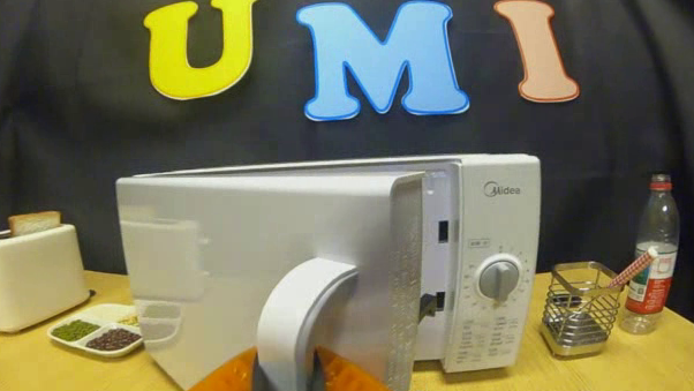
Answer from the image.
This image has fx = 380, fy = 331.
range to the surface at (280,46) (centimetres)	73.9
range to the surface at (187,105) (centimetres)	74.9
range to the surface at (253,363) (centimetres)	11.4
range to the surface at (55,224) (centimetres)	48.8
range to the surface at (590,358) (centimetres)	30.7
range to the surface at (588,67) (centimetres)	68.3
